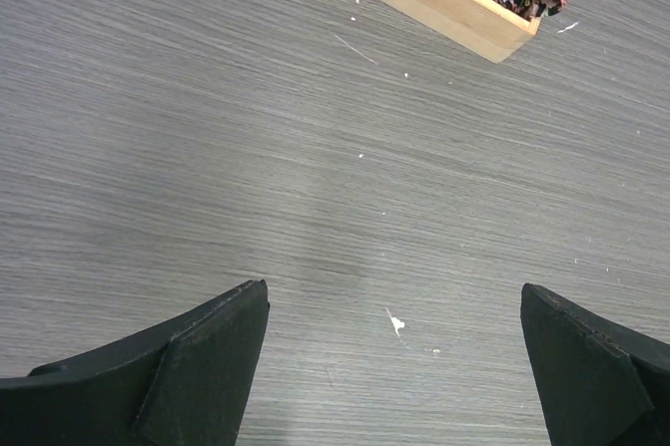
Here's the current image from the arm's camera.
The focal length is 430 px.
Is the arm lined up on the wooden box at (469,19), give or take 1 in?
nope
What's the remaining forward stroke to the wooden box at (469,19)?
Close to 23.8 cm.
